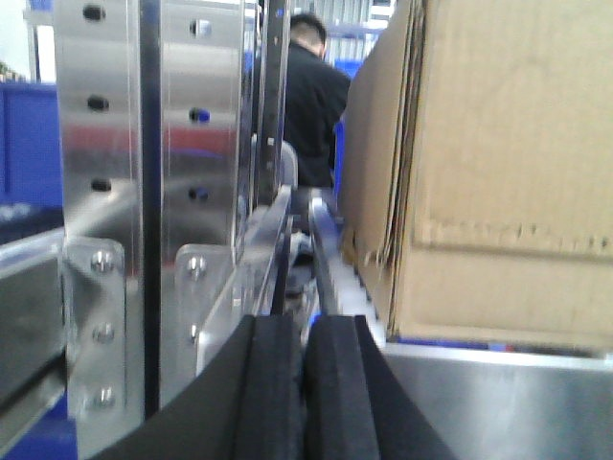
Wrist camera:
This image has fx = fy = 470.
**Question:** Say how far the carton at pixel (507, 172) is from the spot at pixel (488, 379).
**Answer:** About 9.6 centimetres.

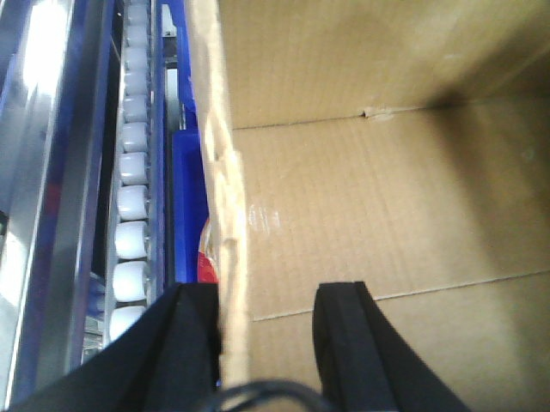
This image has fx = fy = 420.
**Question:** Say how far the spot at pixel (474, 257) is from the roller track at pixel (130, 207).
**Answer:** About 28.1 centimetres.

